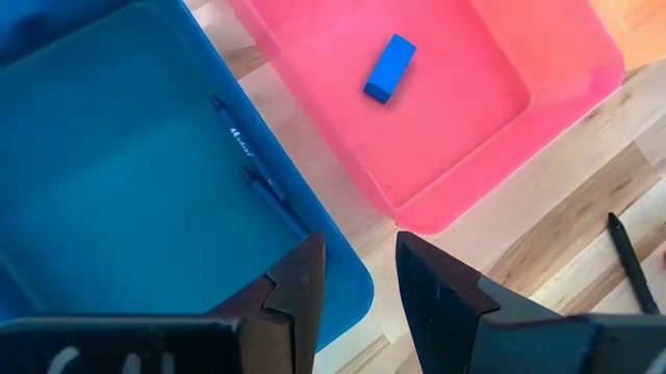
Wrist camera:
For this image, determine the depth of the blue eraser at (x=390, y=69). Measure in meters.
0.248 m, roughly.

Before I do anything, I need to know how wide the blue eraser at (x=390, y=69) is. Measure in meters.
Close to 0.021 m.

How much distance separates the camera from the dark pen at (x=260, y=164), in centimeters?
I'd say 23.1 cm.

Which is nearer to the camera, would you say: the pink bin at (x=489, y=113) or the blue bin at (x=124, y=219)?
Pretty sure it's the blue bin.

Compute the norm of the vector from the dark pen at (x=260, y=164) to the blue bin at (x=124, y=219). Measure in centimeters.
About 9.6 cm, straight-line.

